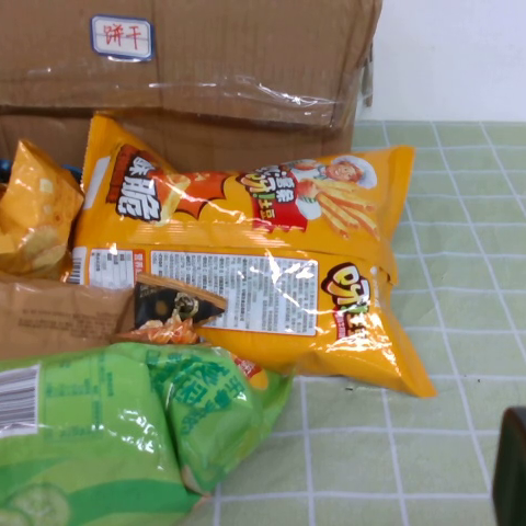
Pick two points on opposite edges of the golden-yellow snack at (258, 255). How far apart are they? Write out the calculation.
Real span ≈ 20.6 cm
Edges: (76, 237), (395, 269)
Apparent span = √((395 - 76)² + (269 - 237)²) = 321 px
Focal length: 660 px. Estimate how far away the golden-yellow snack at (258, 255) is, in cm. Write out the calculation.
Distance = focal length · real span / apparent span = 660 · 20.6 / 321 = 42.4 cm
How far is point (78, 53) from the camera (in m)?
0.424
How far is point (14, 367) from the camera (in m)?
0.309
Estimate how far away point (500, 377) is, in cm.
42.0
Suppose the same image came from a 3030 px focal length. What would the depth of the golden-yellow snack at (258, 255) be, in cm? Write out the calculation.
Distance = focal length · real span / apparent span = 3030 · 20.6 / 321 = 194.4 cm
